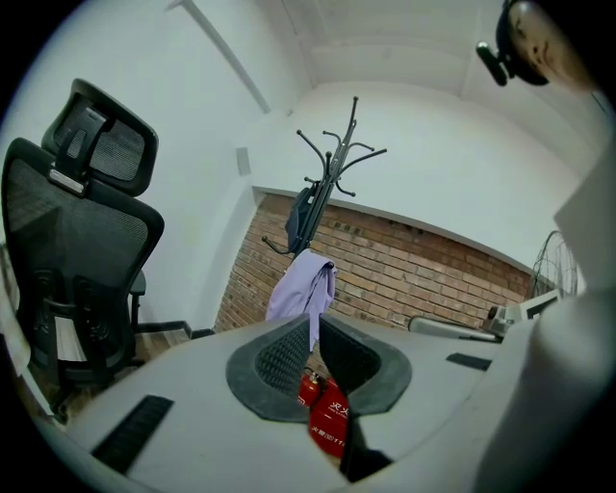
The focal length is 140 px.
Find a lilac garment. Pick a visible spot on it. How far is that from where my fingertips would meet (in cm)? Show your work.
Where the fingertips would meet: pixel (319, 312), depth ≈ 11.0 cm
Lilac garment: pixel (303, 289), depth ≈ 38.7 cm
Ahead = object depth - fingertip depth = 38.7 - 11.0 = 27.7 cm
Right of the fingertips ≈ -2.5 cm
Down from the fingertips ≈ 6.7 cm
Straight-line distance = √(ahead² + right² + down²) = √(27.7² + (-2.5)² + 6.7²) = 28.6 cm
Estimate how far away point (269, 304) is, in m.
0.398
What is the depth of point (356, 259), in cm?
83.0
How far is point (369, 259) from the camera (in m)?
0.805
